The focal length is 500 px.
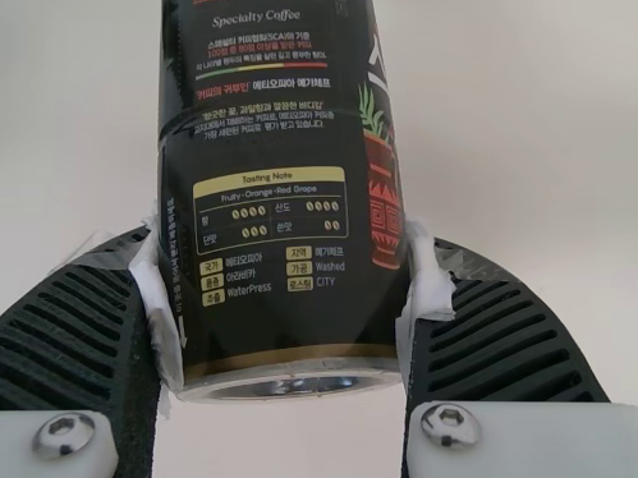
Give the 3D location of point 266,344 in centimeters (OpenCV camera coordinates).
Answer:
(-1.0, 2.0, 9.4)

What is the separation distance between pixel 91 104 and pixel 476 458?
0.32 m

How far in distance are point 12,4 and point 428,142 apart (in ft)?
1.08

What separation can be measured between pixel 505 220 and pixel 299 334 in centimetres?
14.9

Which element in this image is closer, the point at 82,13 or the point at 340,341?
the point at 340,341

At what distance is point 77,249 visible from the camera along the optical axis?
0.29m

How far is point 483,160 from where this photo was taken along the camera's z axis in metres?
0.22

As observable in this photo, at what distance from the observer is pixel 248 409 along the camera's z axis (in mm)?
232

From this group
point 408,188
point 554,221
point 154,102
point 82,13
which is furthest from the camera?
point 82,13

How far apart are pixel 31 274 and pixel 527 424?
0.30m

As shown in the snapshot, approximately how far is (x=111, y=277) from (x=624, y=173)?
0.20 meters

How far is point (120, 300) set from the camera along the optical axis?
0.305 ft

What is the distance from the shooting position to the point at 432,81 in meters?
0.24

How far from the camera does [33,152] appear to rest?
320 millimetres

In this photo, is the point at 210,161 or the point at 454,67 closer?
the point at 210,161

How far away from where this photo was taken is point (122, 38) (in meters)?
0.32

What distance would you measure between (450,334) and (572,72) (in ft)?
0.61

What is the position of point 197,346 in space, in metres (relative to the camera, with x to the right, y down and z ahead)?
(-0.024, 0.021, 0.098)

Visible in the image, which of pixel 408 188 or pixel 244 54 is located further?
pixel 408 188

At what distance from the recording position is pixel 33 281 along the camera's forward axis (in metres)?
0.29

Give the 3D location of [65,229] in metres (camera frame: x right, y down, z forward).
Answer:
(-0.149, -0.006, 0.295)

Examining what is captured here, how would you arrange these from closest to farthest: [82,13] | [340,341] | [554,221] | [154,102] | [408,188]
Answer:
[340,341] → [554,221] → [408,188] → [154,102] → [82,13]

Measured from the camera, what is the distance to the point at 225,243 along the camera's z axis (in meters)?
0.10
